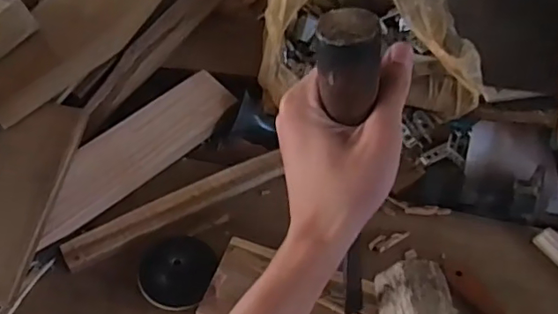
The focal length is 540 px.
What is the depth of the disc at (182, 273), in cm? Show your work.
Endpoints: (137, 271), (215, 271)
Physical size: about 8.5 cm
Size in pixels = 215 - 137 = 78 px
Distance from the camera = focal length * physical size / size in pixels = 540 * 8.5 / 78 = 58.8 cm
